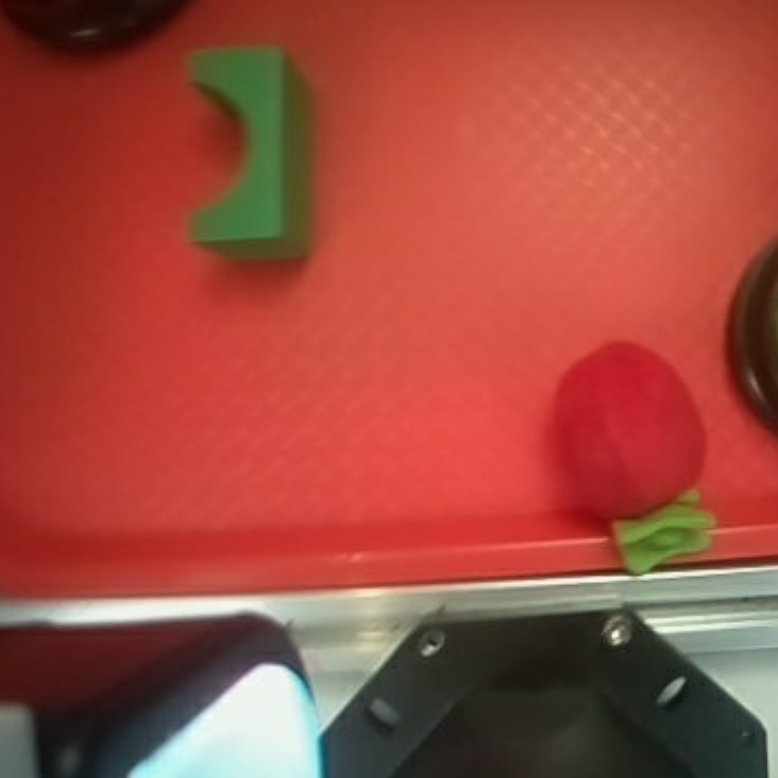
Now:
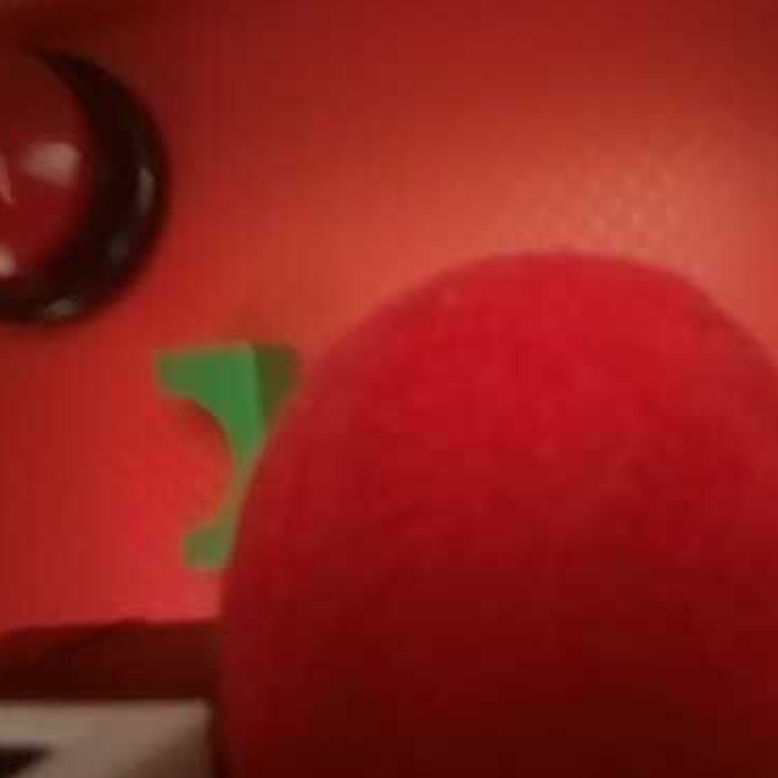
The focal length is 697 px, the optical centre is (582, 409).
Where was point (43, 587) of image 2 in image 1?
[40, 300]
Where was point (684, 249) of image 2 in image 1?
[663, 38]
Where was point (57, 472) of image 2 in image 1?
[71, 192]
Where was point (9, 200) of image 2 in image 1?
out of view
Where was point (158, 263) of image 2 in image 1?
[191, 14]
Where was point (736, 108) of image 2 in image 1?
out of view
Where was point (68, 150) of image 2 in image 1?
out of view
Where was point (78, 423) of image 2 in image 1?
[98, 149]
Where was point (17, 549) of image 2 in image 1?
[21, 264]
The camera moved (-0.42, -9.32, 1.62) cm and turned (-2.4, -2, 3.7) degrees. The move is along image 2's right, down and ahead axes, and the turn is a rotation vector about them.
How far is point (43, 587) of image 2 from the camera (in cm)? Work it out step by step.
In image 1: (40, 300)
Lens distortion: too large to triangulate
Depth by eye ~ 21.4 cm
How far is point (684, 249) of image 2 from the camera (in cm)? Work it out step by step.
In image 1: (663, 38)
Lens distortion: too large to triangulate
Depth by eye ~ 22.0 cm
